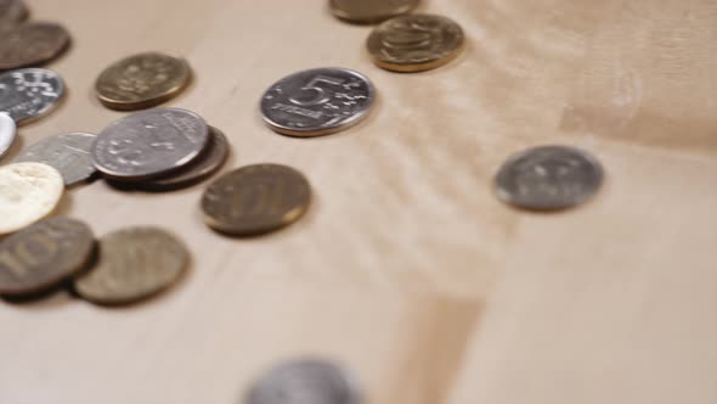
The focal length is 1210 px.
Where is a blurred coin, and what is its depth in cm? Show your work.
Location: (317, 101)
Endpoints: (261, 112), (373, 91)
Size in the image = √((373 − 261)² + (112 − 91)²) = 114 px
Actual size ≈ 2.5 cm
Depth = focal length × actual size ÷ size in the image = 1210 × 2.5 ÷ 114 = 26.5 cm
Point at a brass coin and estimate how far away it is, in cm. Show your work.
Location: (133, 267)
Endpoints: (75, 290), (182, 245)
Size in the image = √((182 − 75)² + (290 − 245)²) = 116 px
Actual size ≈ 2.2 cm
Depth = focal length × actual size ÷ size in the image = 1210 × 2.2 ÷ 116 = 22.9 cm
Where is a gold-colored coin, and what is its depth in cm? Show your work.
Location: (142, 80)
Endpoints: (97, 91), (191, 69)
Size in the image = √((191 − 97)² + (91 − 69)²) = 97 px
Actual size ≈ 2.2 cm
Depth = focal length × actual size ÷ size in the image = 1210 × 2.2 ÷ 97 = 27.4 cm
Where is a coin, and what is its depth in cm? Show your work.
Location: (150, 144)
Endpoints: (94, 160), (207, 128)
Size in the image = √((207 − 94)² + (160 − 128)²) = 117 px
Actual size ≈ 2.5 cm
Depth = focal length × actual size ÷ size in the image = 1210 × 2.5 ÷ 117 = 25.9 cm
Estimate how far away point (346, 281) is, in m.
0.223
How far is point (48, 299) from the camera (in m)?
0.229
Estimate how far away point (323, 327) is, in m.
0.216
